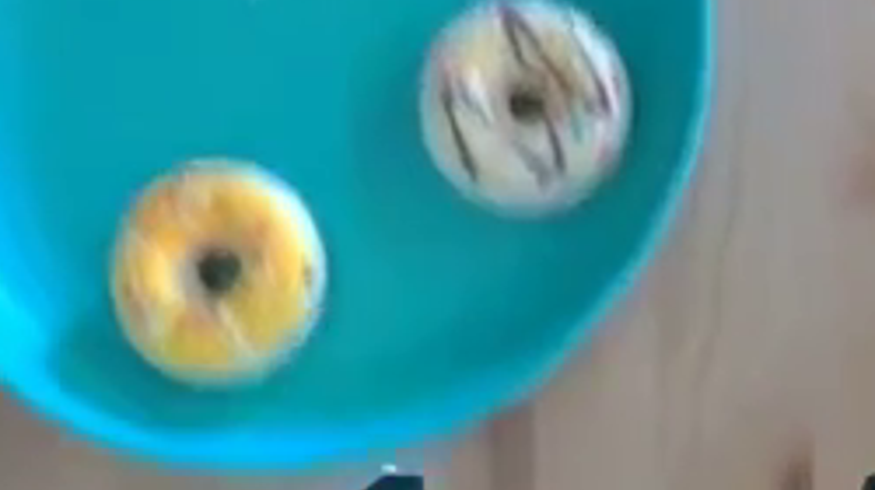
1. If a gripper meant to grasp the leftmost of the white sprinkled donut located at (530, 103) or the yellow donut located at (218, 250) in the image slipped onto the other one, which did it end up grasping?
the white sprinkled donut
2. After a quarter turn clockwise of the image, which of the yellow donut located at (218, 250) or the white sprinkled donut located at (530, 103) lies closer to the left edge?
the yellow donut
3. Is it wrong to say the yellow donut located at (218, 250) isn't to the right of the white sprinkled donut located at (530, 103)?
no
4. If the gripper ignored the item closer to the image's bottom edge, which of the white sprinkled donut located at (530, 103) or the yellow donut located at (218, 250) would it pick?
the white sprinkled donut
